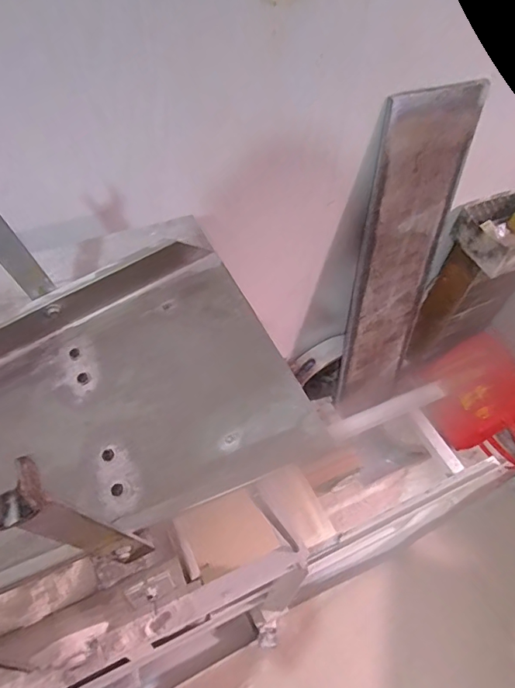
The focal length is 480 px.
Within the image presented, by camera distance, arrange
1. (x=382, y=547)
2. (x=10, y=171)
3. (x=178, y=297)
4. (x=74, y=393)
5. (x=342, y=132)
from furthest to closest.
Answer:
(x=382, y=547) → (x=342, y=132) → (x=10, y=171) → (x=178, y=297) → (x=74, y=393)

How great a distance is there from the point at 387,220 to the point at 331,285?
276 millimetres

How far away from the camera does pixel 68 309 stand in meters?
0.58

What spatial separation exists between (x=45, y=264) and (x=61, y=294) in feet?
0.68

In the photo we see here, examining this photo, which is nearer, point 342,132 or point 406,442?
point 342,132

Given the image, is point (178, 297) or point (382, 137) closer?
point (178, 297)

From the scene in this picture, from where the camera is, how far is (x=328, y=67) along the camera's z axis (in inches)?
34.62

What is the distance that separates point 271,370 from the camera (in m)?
0.52

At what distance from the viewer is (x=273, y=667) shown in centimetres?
133.5

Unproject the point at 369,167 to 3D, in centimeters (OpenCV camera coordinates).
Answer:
(25.6, -40.3, 108.9)

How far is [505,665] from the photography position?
1471 millimetres

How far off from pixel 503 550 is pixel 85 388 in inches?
65.12

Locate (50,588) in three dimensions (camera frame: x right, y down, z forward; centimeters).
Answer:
(-24.3, 28.7, 56.0)

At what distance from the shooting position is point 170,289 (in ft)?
2.02

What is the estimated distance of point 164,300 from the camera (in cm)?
60.4

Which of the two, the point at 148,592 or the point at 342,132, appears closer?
the point at 148,592

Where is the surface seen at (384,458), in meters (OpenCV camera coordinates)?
(0.451, 0.407, 1.694)

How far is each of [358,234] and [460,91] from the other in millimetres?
383

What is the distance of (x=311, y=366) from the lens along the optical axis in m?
1.59

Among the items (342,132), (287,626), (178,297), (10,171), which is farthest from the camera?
(287,626)

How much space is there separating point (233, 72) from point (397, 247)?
0.66 metres

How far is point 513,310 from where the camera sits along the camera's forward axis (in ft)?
5.84

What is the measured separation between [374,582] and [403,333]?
2.576 ft
